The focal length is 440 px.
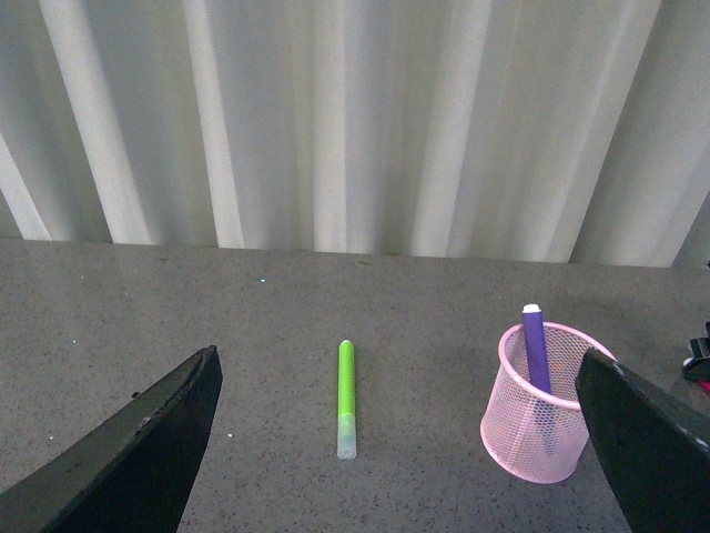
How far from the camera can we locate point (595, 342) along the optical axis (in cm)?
35.2

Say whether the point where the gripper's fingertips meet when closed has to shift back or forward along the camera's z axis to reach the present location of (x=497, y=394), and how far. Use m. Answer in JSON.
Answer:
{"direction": "forward", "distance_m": 0.255}

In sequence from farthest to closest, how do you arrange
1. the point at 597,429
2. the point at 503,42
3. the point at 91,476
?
the point at 503,42 > the point at 597,429 > the point at 91,476

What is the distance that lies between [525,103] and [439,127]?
0.126m

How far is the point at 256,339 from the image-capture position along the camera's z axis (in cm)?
49.0

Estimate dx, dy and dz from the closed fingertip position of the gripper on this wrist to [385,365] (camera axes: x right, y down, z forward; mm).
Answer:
(23, 76, 361)

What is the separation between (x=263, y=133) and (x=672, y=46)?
1.698 feet

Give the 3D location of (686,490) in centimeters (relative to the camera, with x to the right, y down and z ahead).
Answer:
(5.3, 3.5, 7.1)

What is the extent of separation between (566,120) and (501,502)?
0.461 meters

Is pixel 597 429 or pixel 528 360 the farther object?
pixel 528 360

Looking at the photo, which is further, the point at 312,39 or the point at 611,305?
the point at 611,305

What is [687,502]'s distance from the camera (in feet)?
0.231

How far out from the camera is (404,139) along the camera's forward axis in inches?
24.07

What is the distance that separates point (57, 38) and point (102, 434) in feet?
1.976

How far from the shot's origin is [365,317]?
20.95 inches

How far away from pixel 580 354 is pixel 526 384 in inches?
3.23

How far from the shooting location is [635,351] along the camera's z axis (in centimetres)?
50.4

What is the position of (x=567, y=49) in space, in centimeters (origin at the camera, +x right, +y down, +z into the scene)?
(25.6, -27.0, 52.9)

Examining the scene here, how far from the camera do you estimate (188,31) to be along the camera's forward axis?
0.493 metres

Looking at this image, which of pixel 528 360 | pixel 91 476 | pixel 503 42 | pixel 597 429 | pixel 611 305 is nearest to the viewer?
pixel 91 476

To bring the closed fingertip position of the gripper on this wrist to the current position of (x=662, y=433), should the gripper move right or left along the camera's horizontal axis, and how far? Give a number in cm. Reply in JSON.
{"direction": "right", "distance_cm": 4.4}

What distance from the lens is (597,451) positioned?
9.2cm

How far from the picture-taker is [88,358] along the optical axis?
454mm

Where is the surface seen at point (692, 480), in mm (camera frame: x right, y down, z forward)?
(53, 33, 69)

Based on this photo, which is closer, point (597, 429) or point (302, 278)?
point (597, 429)

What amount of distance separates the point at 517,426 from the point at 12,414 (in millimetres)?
434

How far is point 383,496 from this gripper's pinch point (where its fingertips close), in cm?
28.3
